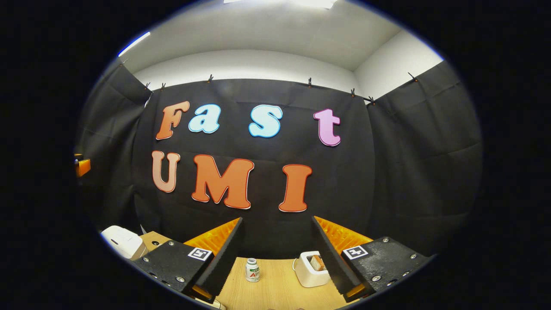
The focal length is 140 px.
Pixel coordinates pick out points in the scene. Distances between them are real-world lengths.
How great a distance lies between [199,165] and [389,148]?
120.9 centimetres

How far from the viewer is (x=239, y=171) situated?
0.715m

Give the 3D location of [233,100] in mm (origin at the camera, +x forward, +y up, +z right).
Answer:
(808, 430, -284)

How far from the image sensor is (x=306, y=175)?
75.7 centimetres

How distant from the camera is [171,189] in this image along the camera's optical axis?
684mm

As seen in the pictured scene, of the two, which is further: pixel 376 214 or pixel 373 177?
pixel 373 177

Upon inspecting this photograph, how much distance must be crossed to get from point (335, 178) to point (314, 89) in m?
0.732

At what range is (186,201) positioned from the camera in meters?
0.678

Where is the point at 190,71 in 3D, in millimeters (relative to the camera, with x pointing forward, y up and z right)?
(914, 1004, -869)

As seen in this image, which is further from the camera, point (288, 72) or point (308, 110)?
point (288, 72)

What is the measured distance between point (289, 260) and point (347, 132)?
3.342 ft

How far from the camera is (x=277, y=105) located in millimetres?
821

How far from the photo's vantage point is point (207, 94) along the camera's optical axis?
2.668 feet

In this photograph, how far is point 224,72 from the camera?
105.8 cm

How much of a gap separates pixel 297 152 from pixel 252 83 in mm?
650

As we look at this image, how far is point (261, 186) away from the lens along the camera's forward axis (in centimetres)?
72.6

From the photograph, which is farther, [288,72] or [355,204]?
[288,72]
